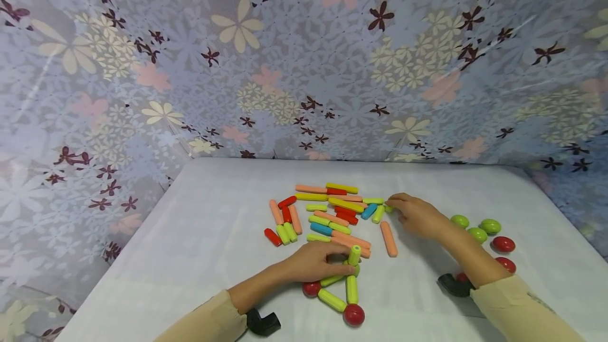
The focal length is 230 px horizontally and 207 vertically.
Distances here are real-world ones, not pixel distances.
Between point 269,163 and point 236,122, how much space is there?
0.645 feet

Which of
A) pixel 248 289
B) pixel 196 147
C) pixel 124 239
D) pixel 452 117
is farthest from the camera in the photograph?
pixel 196 147

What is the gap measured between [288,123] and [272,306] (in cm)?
44.8

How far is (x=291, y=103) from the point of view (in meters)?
0.531

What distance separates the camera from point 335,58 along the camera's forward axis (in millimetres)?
405

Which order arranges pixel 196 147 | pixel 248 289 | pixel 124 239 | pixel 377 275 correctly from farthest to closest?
pixel 196 147 > pixel 124 239 > pixel 377 275 > pixel 248 289

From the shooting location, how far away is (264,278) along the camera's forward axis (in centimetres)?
39.0

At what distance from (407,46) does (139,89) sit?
59.5cm

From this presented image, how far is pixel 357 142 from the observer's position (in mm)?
629

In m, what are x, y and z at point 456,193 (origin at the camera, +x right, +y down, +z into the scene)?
(0.415, 0.067, 0.598)

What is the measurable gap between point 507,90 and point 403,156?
263 millimetres

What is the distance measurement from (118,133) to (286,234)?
445 mm

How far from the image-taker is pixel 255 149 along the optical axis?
2.383 feet

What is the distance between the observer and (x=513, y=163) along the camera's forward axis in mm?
652

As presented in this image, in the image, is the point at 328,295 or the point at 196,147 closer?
the point at 328,295

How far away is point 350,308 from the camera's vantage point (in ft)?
1.286

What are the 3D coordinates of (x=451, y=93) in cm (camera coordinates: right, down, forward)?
(31.0, -17.2, 46.1)

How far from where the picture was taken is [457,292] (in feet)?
1.278

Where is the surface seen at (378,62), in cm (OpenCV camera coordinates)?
(14.4, -21.1, 40.6)

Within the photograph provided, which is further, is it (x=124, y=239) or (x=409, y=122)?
(x=124, y=239)

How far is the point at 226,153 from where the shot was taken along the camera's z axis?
0.766m

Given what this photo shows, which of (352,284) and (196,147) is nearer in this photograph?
(352,284)

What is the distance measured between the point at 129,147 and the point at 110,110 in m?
0.098
